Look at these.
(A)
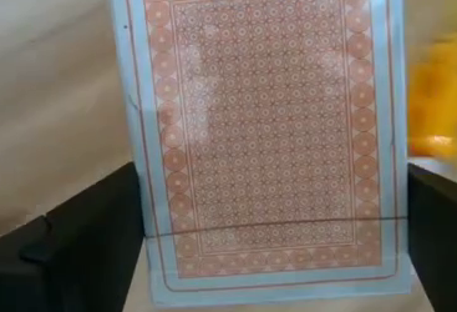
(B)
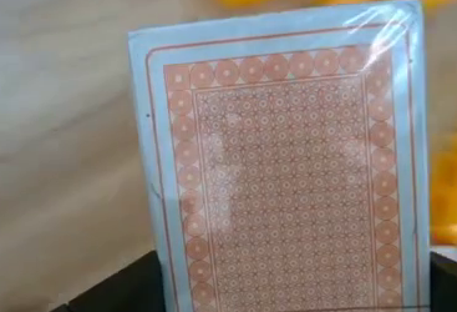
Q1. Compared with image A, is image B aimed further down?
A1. no

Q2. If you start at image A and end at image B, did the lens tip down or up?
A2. up

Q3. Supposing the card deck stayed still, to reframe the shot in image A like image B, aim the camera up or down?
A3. up

